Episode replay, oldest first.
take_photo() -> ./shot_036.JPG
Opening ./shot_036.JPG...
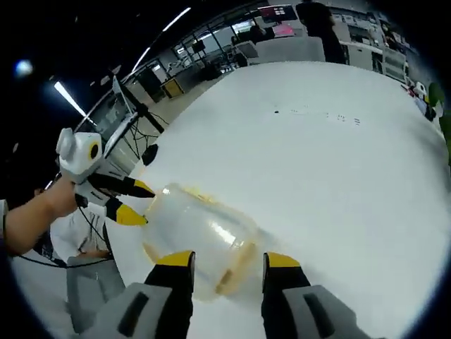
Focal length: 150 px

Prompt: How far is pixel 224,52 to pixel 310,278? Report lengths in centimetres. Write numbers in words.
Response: four hundred thirty-eight centimetres

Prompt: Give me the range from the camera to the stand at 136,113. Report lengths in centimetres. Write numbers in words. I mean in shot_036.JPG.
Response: fifty-six centimetres

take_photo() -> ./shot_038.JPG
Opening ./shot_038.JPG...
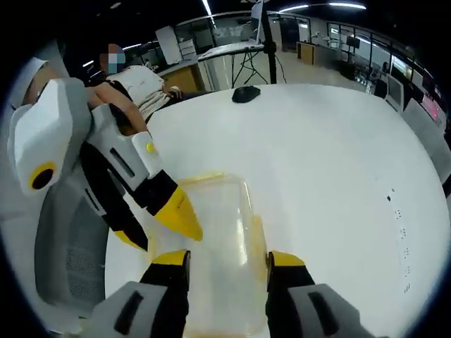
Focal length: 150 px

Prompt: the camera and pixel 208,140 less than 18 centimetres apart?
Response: no

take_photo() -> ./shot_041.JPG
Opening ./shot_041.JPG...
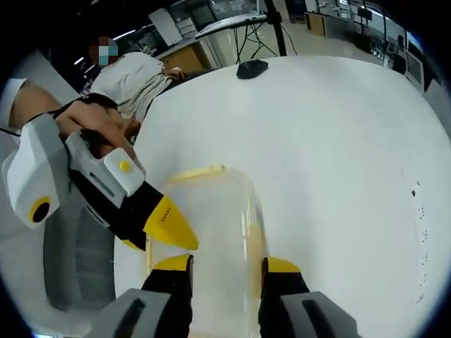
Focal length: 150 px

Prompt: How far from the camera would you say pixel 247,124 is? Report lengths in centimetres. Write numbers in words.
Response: twenty-seven centimetres

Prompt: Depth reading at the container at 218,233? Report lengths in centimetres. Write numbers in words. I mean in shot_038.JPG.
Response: twenty centimetres

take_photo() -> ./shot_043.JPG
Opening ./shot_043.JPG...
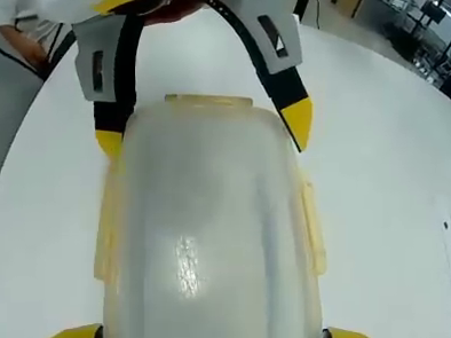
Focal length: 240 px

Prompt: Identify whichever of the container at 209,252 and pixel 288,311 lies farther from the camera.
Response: the container at 209,252

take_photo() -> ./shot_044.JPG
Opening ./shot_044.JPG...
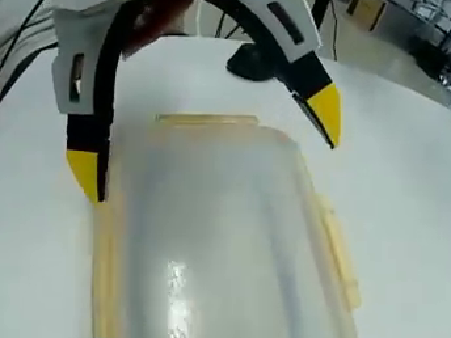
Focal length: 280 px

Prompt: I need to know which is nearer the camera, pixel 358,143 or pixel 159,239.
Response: pixel 159,239

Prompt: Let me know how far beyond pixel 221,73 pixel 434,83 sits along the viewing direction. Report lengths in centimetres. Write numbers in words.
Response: two hundred thirty-five centimetres

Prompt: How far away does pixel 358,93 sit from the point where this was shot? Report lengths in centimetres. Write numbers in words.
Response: thirty-nine centimetres

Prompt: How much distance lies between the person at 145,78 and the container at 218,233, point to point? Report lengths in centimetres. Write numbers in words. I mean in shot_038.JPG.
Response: one hundred four centimetres

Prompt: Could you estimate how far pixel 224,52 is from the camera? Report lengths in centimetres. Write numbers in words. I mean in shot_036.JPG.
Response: two hundred eighty-one centimetres

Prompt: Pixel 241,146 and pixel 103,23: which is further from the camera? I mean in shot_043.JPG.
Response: pixel 241,146

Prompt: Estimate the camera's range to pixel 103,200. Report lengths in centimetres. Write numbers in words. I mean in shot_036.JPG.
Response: sixteen centimetres

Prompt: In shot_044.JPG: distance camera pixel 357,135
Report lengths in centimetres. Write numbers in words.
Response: thirty-one centimetres

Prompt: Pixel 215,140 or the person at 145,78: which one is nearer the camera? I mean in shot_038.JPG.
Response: pixel 215,140

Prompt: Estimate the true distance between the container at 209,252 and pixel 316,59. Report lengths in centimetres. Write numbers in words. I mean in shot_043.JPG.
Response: thirty-nine centimetres

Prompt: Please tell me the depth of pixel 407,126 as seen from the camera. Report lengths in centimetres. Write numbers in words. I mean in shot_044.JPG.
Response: thirty-seven centimetres

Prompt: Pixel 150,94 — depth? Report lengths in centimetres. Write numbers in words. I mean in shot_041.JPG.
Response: seventy centimetres

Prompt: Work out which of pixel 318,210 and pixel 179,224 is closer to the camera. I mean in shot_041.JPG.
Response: pixel 179,224

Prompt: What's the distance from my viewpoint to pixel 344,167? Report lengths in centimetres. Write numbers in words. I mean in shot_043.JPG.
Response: twenty-five centimetres

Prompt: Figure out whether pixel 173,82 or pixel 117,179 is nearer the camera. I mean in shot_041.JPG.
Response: pixel 117,179

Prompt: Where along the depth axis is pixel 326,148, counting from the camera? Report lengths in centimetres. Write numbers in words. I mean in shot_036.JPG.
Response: twenty-two centimetres

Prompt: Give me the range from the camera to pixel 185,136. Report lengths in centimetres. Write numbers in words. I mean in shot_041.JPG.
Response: thirty-one centimetres

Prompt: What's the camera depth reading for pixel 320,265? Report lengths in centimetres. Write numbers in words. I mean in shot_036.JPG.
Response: fourteen centimetres

